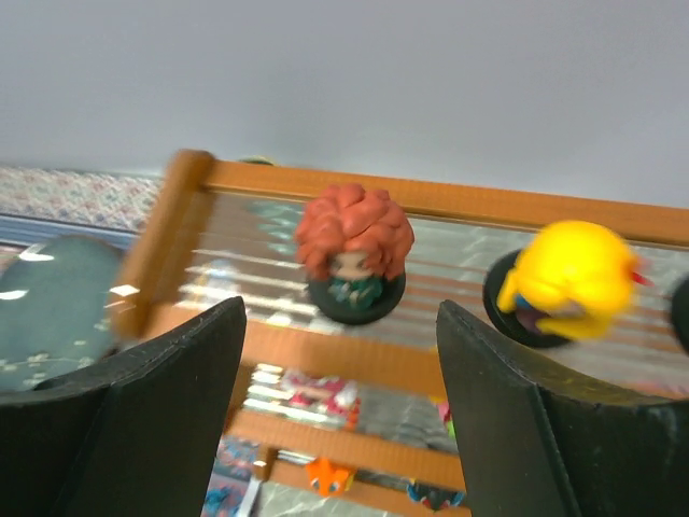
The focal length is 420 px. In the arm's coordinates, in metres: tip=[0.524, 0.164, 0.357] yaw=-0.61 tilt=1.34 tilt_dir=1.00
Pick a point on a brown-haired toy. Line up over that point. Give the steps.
Brown-haired toy: at (355, 234)
Where the gripper would land: (354, 340)
Offset right in the image ~ 0.007 m
Offset up in the image ~ 0.025 m
Image right, in the arm's axes = (cos(yaw), sin(yaw)) = (cos(-0.61), sin(-0.61)) = (0.820, -0.573)
Image up, in the arm's axes = (-sin(yaw), cos(yaw)) = (0.573, 0.820)
Move = offset right * image right + offset up * image up = 0.007 * (0.820, -0.573) + 0.025 * (0.573, 0.820) = (0.020, 0.016) m
Goal = tip + move = (0.524, 0.164) + (0.020, 0.016) = (0.544, 0.180) m
Distance to move = sqrt(0.020**2 + 0.016**2) = 0.026 m
Lined up already (within 0.02 m)? 0.026 >= 0.02, so no
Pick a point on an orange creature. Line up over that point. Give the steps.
Orange creature: at (331, 479)
Where the gripper would land: (354, 340)
Offset right in the image ~ -0.051 m
Offset up in the image ~ -0.061 m
Image right, in the arm's axes = (cos(yaw), sin(yaw)) = (cos(-0.61), sin(-0.61)) = (0.820, -0.573)
Image up, in the arm's axes = (-sin(yaw), cos(yaw)) = (0.573, 0.820)
Move = offset right * image right + offset up * image up = -0.051 * (0.820, -0.573) + (-0.061) * (0.573, 0.820) = (-0.077, -0.021) m
Goal = tip + move = (0.524, 0.164) + (-0.077, -0.021) = (0.447, 0.143) m
Distance to move = sqrt((-0.077)**2 + (-0.021)**2) = 0.080 m
Lined up already (within 0.02 m)? 0.080 >= 0.02, so no
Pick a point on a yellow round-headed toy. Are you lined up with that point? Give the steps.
Yellow round-headed toy: at (571, 282)
Where the gripper would land: (354, 340)
Offset right in the image ~ 0.076 m
Offset up in the image ~ 0.002 m
Image right, in the arm's axes = (cos(yaw), sin(yaw)) = (cos(-0.61), sin(-0.61)) = (0.820, -0.573)
Image up, in the arm's axes = (-sin(yaw), cos(yaw)) = (0.573, 0.820)
Move = offset right * image right + offset up * image up = 0.076 * (0.820, -0.573) + 0.002 * (0.573, 0.820) = (0.063, -0.042) m
Goal = tip + move = (0.524, 0.164) + (0.063, -0.042) = (0.587, 0.122) m
Distance to move = sqrt(0.063**2 + (-0.042)**2) = 0.076 m
Lined up (within 0.02 m)? 0.076 >= 0.02, so no
